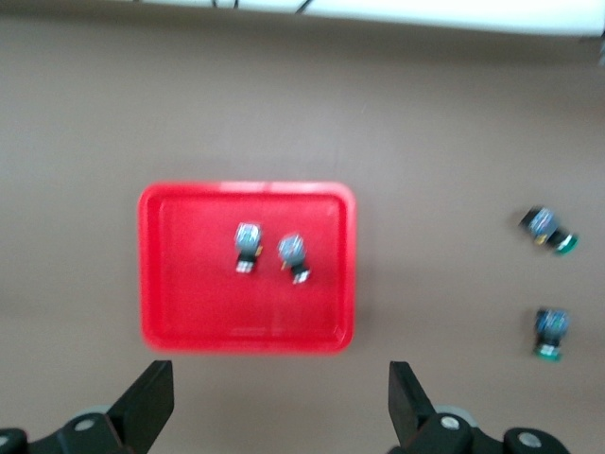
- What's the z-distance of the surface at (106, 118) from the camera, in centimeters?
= 58.8
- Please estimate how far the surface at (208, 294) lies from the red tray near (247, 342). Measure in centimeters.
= 10.3
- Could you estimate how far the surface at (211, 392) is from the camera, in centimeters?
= 63.0
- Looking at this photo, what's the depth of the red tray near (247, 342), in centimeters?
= 60.6
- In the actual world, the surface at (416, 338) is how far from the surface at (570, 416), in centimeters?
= 30.4
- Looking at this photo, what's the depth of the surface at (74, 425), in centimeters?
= 10.3
